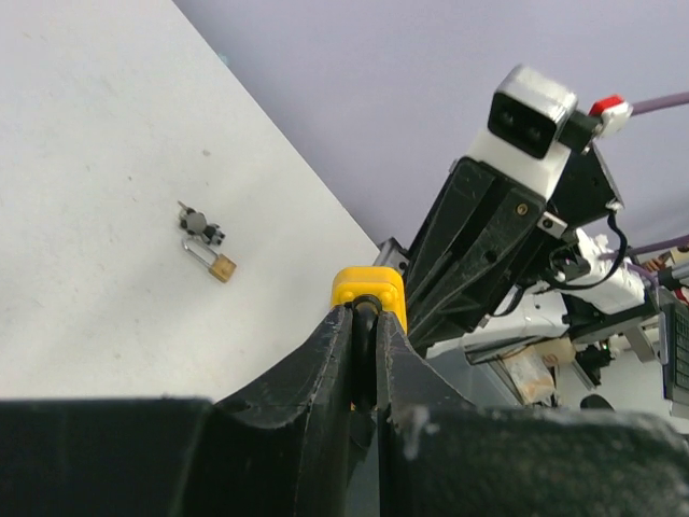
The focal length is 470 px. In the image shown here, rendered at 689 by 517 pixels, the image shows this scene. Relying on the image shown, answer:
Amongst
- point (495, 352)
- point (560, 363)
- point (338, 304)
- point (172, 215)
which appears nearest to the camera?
point (338, 304)

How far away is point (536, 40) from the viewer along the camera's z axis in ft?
2.20

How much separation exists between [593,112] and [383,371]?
0.795 feet

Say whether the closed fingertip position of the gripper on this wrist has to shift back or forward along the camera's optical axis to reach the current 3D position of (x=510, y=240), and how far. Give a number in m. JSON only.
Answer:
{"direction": "forward", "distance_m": 0.118}

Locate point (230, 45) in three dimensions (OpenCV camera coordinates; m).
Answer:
(-0.196, -0.370, 0.829)

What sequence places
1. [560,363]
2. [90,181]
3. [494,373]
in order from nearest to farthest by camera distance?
[90,181], [494,373], [560,363]

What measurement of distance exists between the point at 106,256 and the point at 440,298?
409 mm

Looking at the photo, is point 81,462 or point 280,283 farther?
point 280,283

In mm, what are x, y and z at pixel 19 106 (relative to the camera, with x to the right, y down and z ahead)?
(-348, -164, 529)

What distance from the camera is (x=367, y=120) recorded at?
0.82 metres

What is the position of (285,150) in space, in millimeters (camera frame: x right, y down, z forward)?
(-100, -188, 823)

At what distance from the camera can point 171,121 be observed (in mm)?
669

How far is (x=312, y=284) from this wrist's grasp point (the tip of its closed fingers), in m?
0.58

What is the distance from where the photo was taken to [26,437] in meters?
0.03

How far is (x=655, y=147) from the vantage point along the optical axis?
0.71m

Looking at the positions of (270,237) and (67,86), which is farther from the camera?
(270,237)

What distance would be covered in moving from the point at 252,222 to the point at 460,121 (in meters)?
0.38

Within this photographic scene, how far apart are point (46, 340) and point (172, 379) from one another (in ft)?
0.41

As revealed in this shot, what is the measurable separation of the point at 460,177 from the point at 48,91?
0.52 metres

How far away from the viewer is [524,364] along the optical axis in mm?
1046

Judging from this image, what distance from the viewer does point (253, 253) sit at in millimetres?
671

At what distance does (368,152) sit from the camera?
2.803 ft

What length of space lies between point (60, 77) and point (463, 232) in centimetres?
54.3

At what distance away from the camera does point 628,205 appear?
2.542 feet

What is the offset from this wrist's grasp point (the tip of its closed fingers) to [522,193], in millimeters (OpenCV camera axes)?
(98, -57, 118)

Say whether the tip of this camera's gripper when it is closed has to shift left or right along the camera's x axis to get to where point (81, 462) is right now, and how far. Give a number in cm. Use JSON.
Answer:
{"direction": "left", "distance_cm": 2.5}
